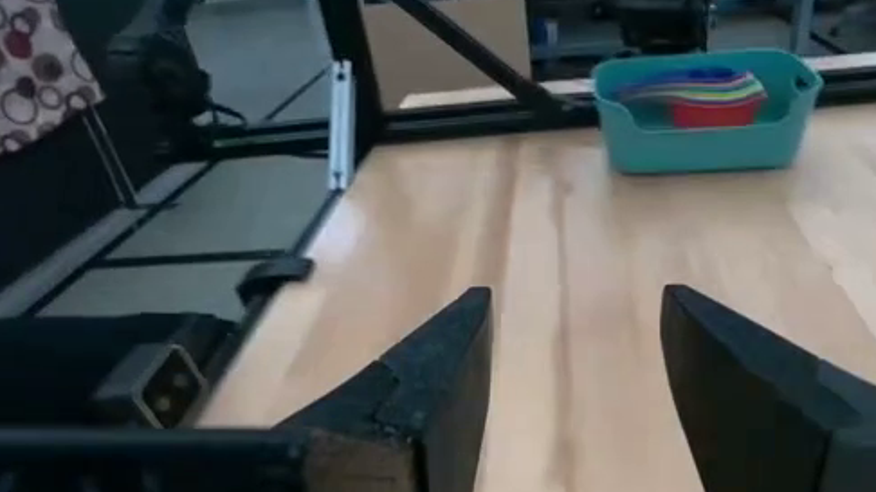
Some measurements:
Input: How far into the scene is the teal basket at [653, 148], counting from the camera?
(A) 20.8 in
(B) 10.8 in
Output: (A) 20.8 in
